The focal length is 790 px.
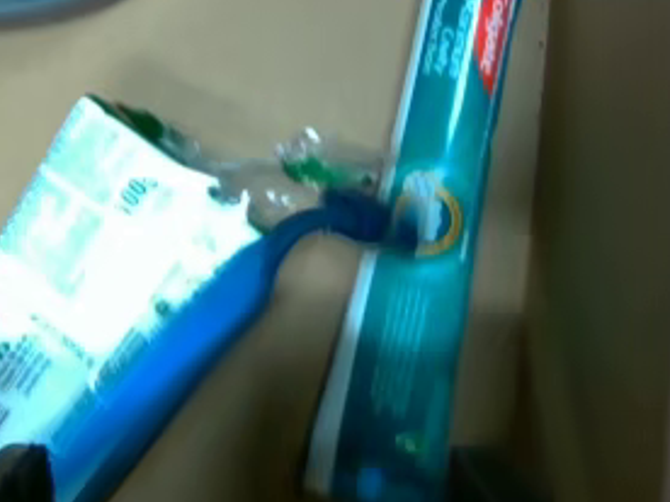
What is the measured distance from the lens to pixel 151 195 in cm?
16.8

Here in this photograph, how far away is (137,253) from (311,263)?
46 millimetres

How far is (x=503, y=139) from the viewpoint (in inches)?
7.67

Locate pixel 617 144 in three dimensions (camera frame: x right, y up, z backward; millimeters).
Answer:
(45, 18, -134)

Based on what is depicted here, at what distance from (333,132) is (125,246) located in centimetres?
6.0

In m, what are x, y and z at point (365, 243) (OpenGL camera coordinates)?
(0.006, 0.002, -0.183)

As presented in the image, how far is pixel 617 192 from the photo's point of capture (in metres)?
0.132

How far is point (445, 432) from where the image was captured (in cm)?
18.1

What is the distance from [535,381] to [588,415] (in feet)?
0.134

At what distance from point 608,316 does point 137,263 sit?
94 mm

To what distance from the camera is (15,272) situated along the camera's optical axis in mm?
169

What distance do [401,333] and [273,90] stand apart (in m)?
0.067

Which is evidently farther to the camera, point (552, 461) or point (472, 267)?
point (472, 267)

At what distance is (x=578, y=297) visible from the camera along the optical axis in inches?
5.93

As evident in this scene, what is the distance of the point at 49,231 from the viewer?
169 mm

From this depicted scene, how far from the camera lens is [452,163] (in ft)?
0.583

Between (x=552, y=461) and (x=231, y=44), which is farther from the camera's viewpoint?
(x=231, y=44)

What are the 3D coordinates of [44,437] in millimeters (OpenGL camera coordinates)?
(-64, -41, -168)

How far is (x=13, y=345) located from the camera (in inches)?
6.66

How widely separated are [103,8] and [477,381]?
131 millimetres
